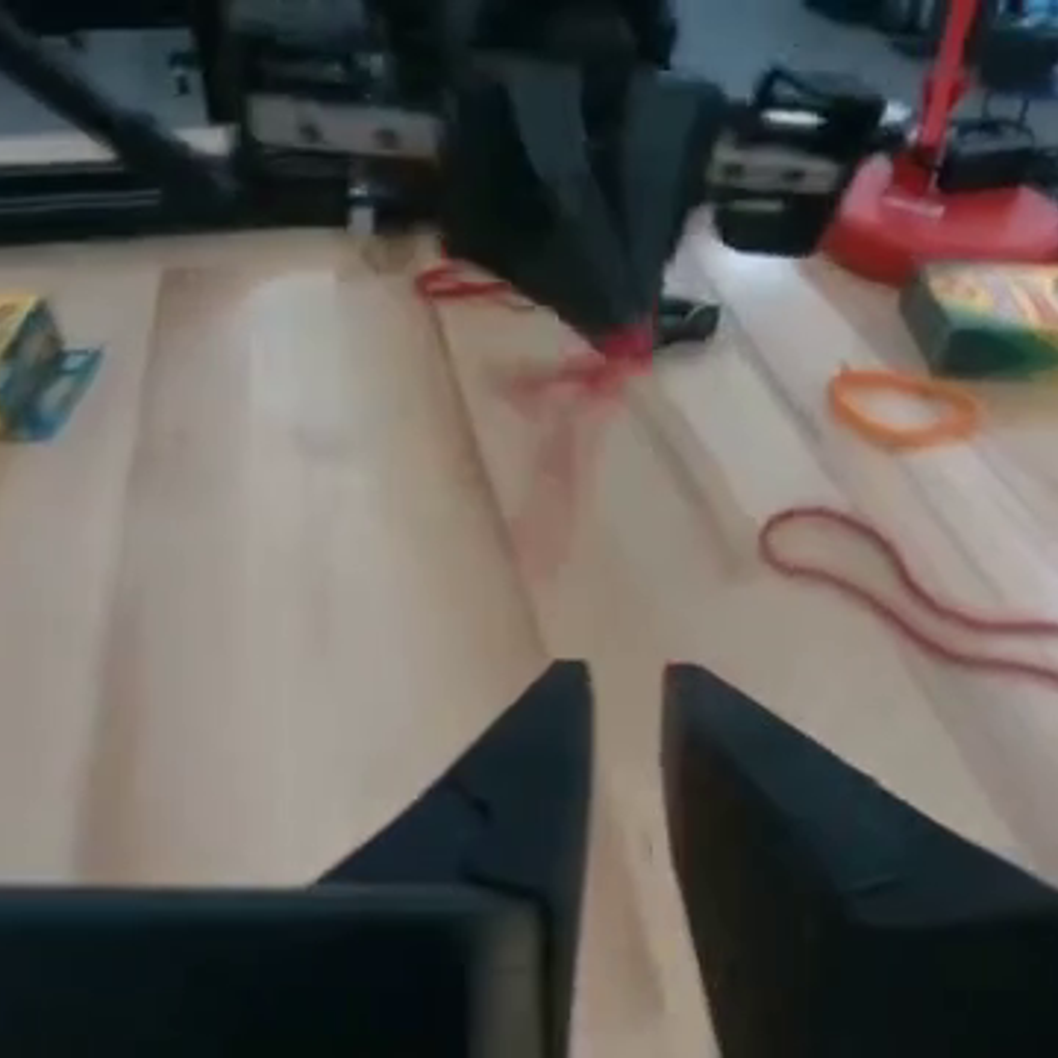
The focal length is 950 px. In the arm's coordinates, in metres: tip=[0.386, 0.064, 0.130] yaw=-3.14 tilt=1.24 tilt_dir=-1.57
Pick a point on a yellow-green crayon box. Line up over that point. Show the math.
Yellow-green crayon box: at (1012, 321)
Going straight down, the gripper lands: below the picture
Gap right in the picture ≈ 0.205 m
Gap up in the picture ≈ 0.331 m
Picture right, in the arm's axes = (cos(yaw), sin(yaw)) = (cos(-3.14), sin(-3.14)) = (-1.000, -0.002)
Picture up, in the arm's axes = (-sin(yaw), cos(yaw)) = (0.002, -1.000)
Move = gap right × picture right + gap up × picture up = 0.205 × (-1.000, -0.002) + 0.331 × (0.002, -1.000) = (-0.204, -0.331) m
Goal = tip + move = (0.386, 0.064) + (-0.204, -0.331) = (0.182, -0.267) m
Distance to move = √((-0.204)² + (-0.331)²) = 0.389 m
Lined up before moving (within 0.02 m)? 0.389 ≥ 0.02, so no
